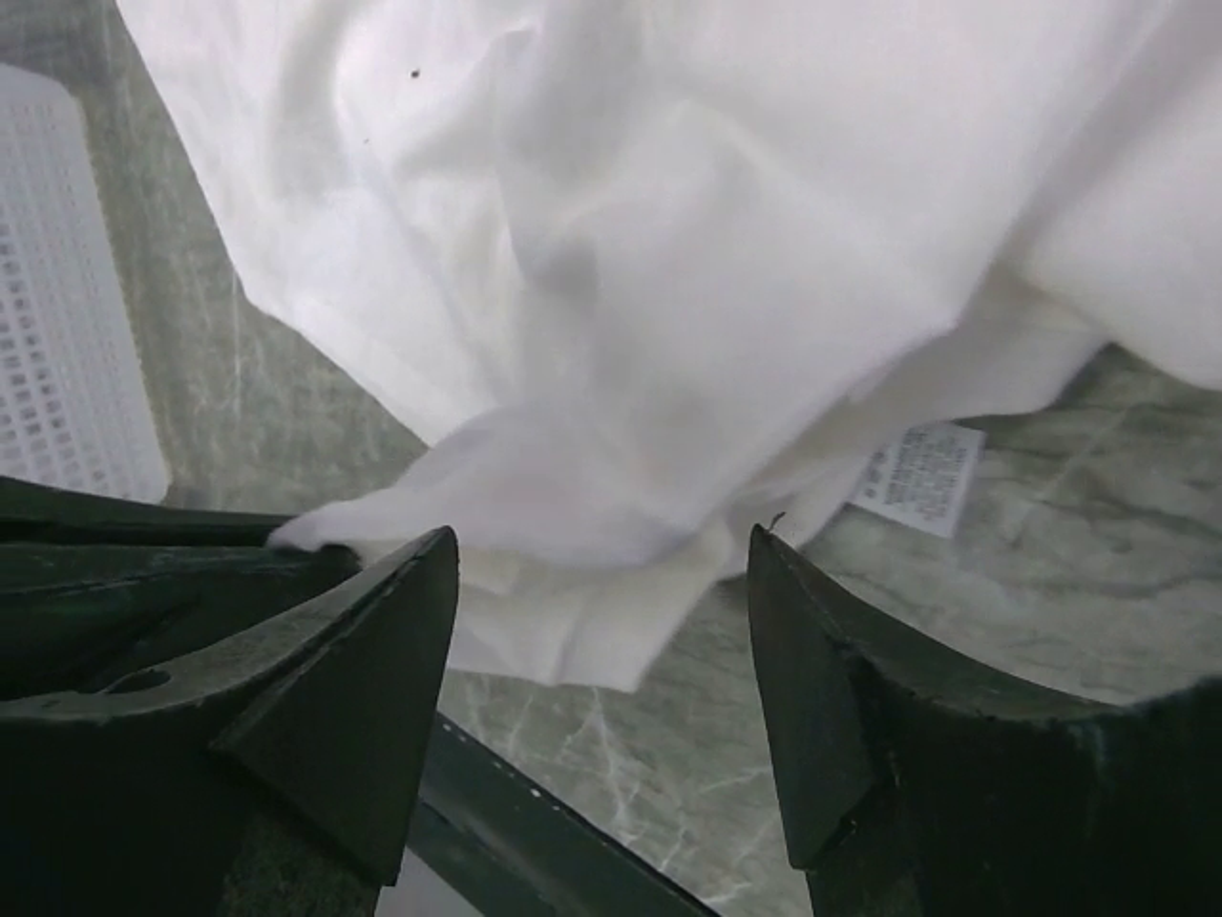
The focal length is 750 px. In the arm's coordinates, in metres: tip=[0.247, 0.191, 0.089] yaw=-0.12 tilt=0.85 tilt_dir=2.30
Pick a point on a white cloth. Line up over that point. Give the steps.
White cloth: at (655, 256)
Spot straight below the gripper: (641, 526)
Offset right in the picture ~ -0.007 m
Offset up in the picture ~ 0.053 m
Picture right, in the arm's axes = (cos(yaw), sin(yaw)) = (cos(-0.12), sin(-0.12)) = (0.993, -0.120)
Picture up, in the arm's axes = (-sin(yaw), cos(yaw)) = (0.120, 0.993)
Move = offset right * picture right + offset up * picture up = -0.007 * (0.993, -0.120) + 0.053 * (0.120, 0.993) = (-0.001, 0.053) m
New position = tip + move = (0.247, 0.191) + (-0.001, 0.053) = (0.246, 0.244) m
Length of the move = sqrt((-0.001)**2 + 0.053**2) = 0.053 m
Lined up already (within 0.02 m)? 0.053 >= 0.02, so no
